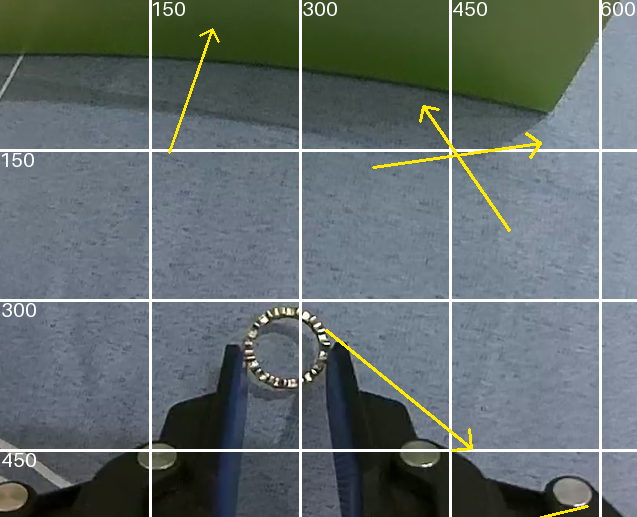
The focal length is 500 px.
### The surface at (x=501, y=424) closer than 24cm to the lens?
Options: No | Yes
Yes

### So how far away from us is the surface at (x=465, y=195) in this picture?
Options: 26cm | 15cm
15cm

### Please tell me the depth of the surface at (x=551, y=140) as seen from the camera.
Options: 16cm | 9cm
16cm

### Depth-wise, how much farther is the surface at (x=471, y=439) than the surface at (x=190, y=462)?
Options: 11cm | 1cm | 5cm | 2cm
5cm

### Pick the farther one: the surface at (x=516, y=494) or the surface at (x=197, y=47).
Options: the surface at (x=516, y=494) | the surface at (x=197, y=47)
the surface at (x=197, y=47)

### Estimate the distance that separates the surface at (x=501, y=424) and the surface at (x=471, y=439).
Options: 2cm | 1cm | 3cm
1cm

